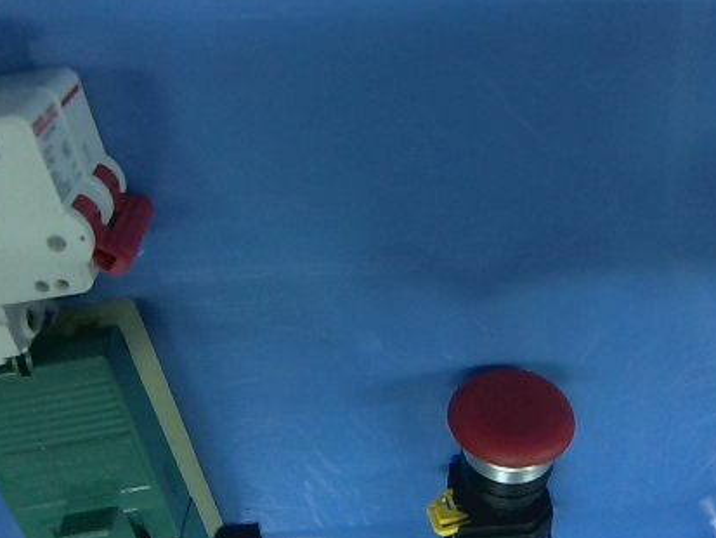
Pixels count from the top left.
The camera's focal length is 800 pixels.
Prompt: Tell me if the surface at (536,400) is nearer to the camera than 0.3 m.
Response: Yes

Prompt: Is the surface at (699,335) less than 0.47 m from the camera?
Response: Yes

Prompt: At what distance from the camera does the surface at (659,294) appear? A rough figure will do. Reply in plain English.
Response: Somewhere near 0.24 m.

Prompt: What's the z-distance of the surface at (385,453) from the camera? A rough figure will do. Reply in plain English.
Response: Approximately 0.27 m.

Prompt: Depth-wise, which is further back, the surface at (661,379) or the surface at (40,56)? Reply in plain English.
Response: The surface at (661,379) is further away.

